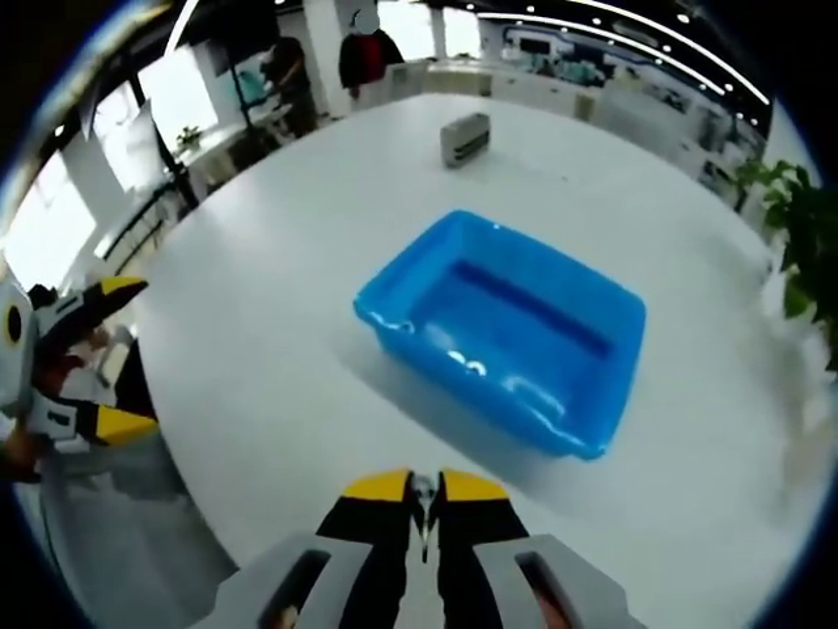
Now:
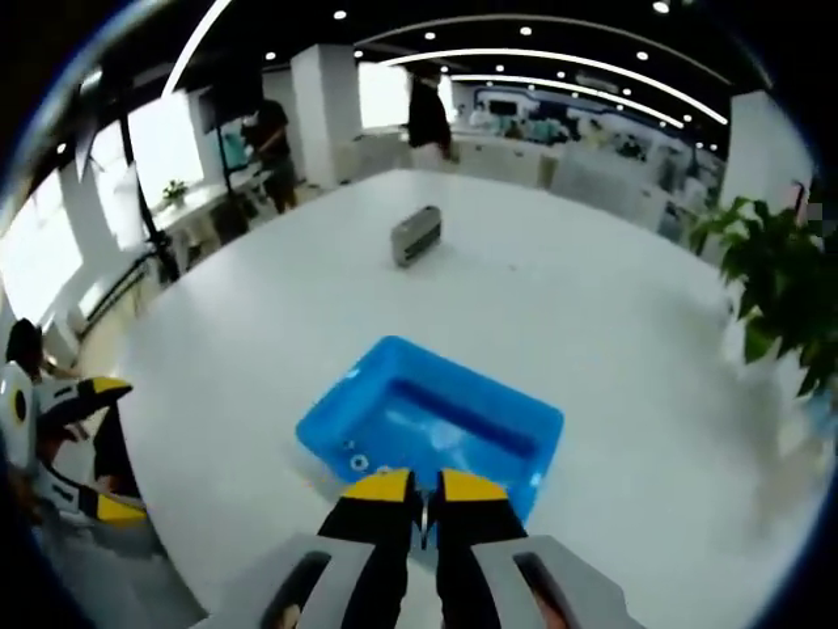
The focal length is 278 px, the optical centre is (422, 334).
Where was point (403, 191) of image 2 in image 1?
[440, 110]
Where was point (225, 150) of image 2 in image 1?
[242, 86]
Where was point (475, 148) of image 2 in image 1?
[508, 81]
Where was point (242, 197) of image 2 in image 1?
[263, 131]
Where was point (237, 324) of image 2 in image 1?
[270, 227]
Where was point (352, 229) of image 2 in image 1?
[392, 139]
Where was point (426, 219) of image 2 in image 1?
[475, 124]
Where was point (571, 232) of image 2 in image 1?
[616, 160]
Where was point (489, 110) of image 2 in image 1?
[519, 48]
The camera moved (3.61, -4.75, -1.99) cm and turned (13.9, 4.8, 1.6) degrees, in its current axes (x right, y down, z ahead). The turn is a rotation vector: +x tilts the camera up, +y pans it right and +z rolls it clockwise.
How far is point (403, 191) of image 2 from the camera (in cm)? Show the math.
Same point in image 1: (440, 110)
Lens distortion: too large to triangulate
Depth by eye ~ 74.3 cm
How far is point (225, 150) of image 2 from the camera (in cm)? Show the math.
Same point in image 1: (242, 86)
Lens distortion: too large to triangulate
Depth by eye ~ 106.7 cm
